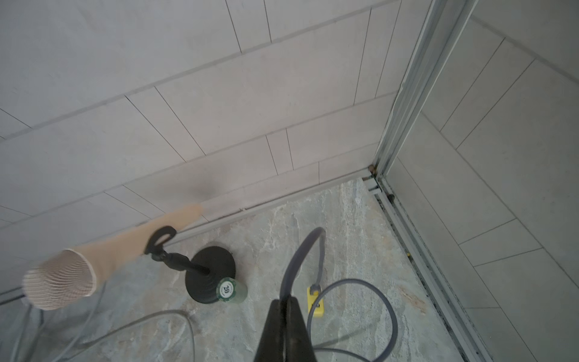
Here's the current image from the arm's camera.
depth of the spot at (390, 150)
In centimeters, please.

About 42.9 cm.

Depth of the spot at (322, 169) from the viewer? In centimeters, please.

The spot at (322, 169) sits about 49.2 cm away.

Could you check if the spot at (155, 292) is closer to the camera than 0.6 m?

yes

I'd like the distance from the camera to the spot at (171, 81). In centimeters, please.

It's roughly 24.6 cm from the lens.

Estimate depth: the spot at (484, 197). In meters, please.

Looks like 0.269 m.

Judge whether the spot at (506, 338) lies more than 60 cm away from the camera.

no

